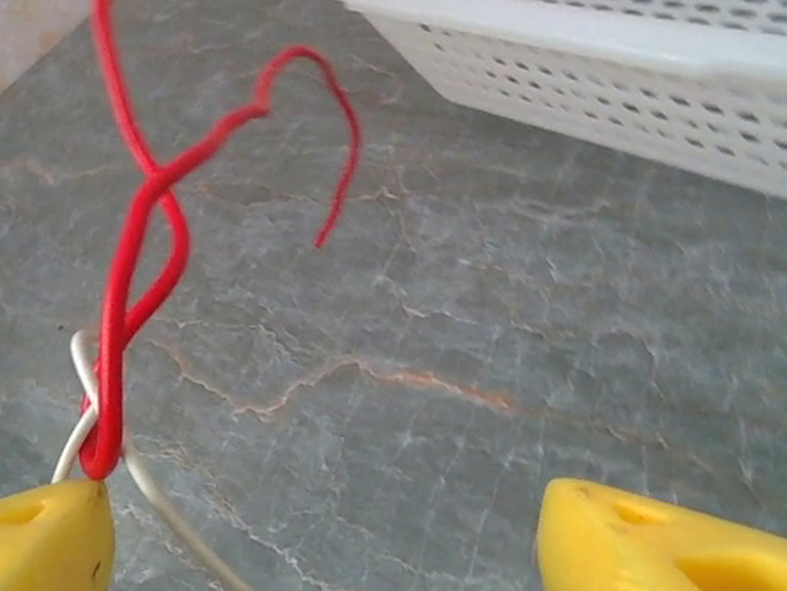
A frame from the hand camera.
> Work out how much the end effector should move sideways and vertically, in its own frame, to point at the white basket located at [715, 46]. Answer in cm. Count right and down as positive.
+9.9, -4.3
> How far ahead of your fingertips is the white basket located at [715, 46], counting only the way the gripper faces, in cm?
11.1
